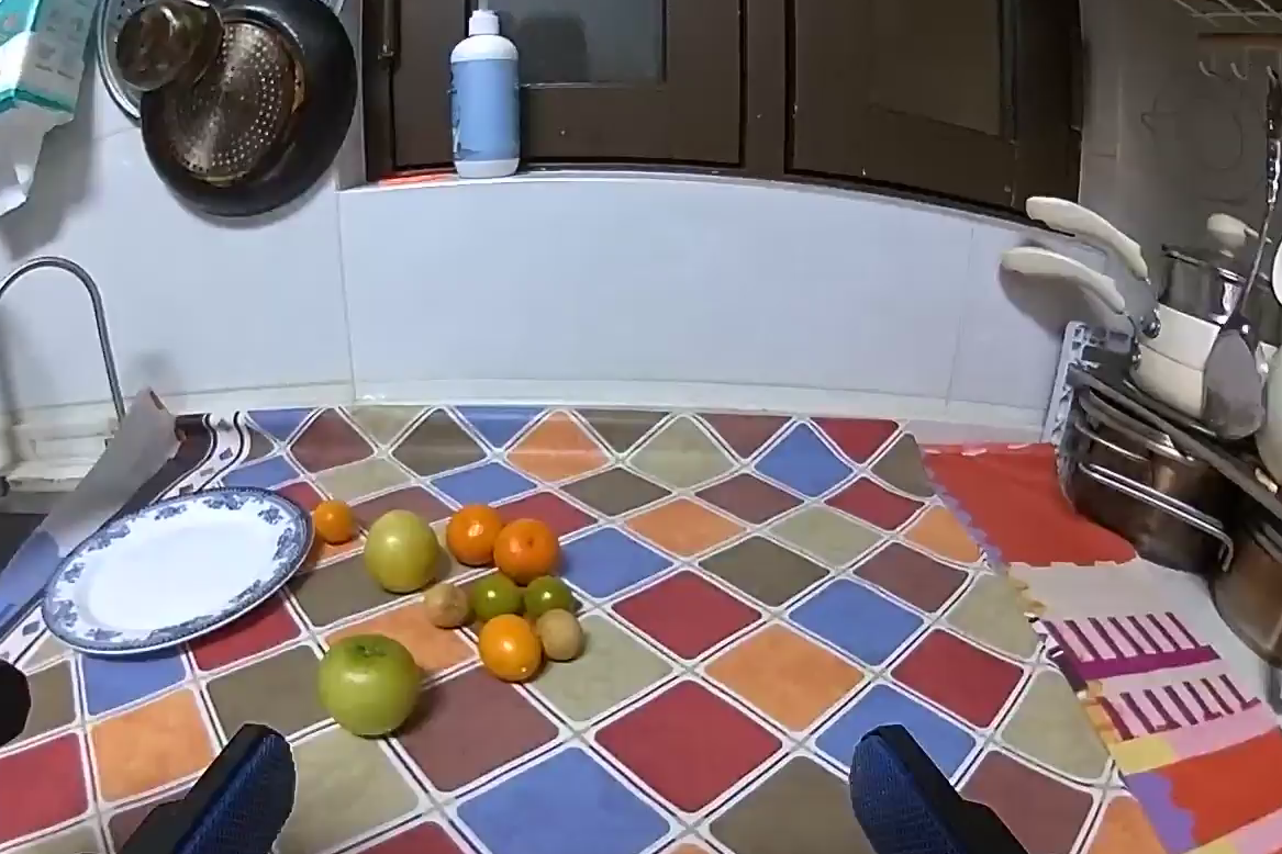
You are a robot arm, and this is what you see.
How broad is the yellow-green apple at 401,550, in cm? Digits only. 5.0
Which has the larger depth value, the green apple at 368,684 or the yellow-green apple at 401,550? yellow-green apple
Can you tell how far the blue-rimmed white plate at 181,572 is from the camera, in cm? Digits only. 43.8
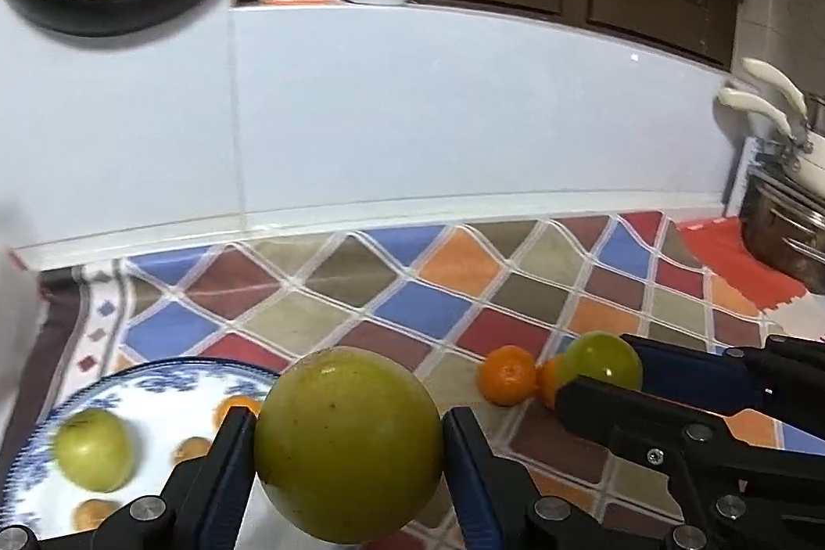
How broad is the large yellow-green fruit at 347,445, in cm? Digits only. 4.5
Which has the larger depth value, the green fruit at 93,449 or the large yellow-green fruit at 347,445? green fruit
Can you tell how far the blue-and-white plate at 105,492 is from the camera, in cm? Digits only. 23.9
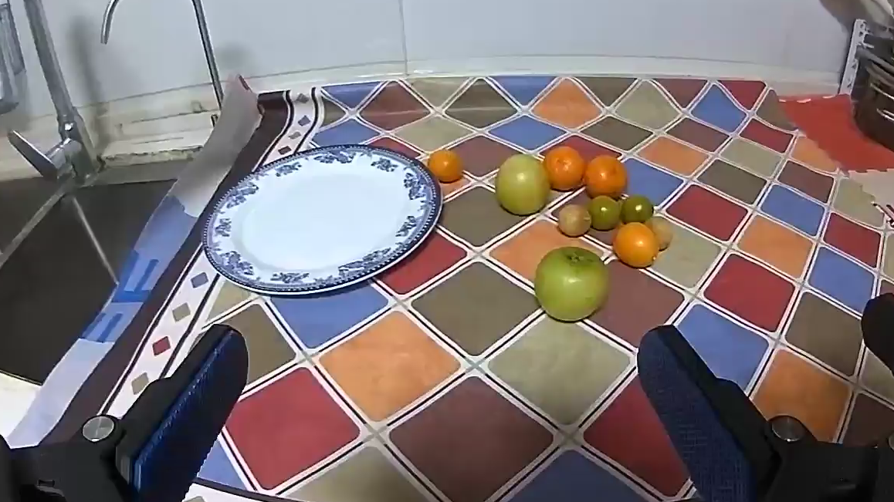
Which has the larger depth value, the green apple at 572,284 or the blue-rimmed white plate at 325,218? blue-rimmed white plate
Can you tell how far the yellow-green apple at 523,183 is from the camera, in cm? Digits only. 39.8
